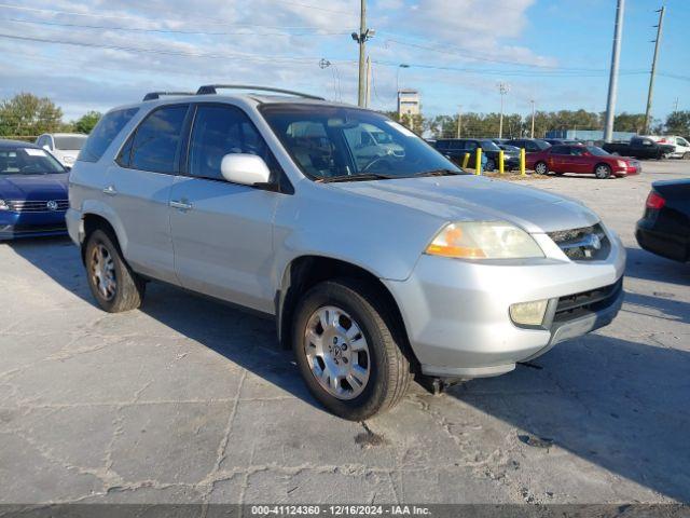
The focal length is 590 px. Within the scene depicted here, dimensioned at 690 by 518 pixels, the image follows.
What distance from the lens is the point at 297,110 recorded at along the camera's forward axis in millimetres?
4086

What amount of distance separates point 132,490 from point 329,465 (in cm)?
94

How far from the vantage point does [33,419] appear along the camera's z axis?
3420 mm

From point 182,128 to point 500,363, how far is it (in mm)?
2892

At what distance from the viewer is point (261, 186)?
362 cm

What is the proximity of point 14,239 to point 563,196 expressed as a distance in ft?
26.0

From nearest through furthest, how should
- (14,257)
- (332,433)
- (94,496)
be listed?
(94,496) < (332,433) < (14,257)

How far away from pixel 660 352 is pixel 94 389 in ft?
13.1

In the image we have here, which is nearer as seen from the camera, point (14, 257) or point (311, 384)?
point (311, 384)

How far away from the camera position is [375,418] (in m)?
3.40

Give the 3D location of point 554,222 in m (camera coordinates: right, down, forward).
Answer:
(1.13, -0.20, 3.19)

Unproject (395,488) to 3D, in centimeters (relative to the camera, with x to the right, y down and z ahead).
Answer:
(23, 107, 274)

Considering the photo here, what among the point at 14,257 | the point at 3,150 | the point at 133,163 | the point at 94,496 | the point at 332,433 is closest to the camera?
the point at 94,496

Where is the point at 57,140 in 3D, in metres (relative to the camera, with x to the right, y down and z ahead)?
(-8.50, -3.49, 17.42)

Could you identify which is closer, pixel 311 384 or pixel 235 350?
pixel 311 384

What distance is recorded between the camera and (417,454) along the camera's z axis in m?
3.04

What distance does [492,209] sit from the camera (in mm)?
3146

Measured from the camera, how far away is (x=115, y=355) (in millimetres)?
4387

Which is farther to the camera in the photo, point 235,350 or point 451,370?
point 235,350

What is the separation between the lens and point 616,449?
307 centimetres

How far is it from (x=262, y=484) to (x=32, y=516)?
99 centimetres

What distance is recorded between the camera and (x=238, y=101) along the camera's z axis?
13.2ft

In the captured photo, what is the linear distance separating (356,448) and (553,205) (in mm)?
1775
